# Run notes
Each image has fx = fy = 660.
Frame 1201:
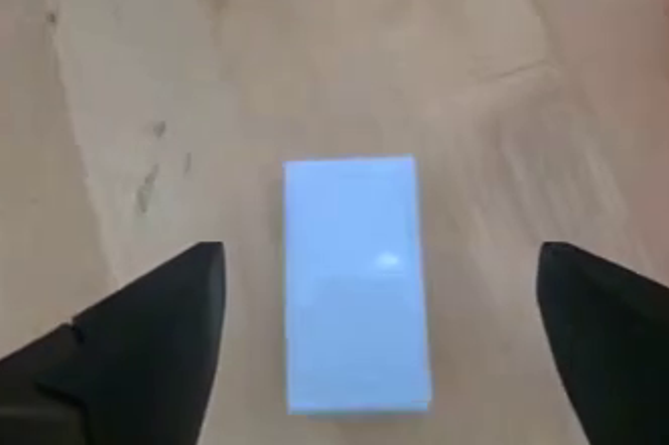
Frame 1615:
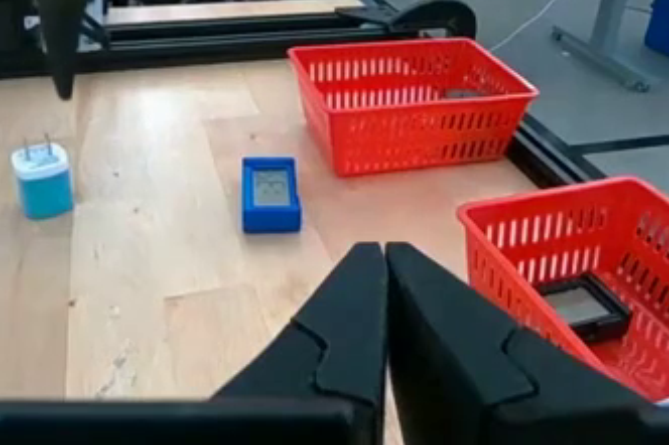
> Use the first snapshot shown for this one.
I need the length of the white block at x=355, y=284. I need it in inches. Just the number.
2.4
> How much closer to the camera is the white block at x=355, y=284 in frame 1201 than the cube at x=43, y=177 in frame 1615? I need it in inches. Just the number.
8.9
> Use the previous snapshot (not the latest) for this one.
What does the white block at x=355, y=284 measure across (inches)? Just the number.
1.3
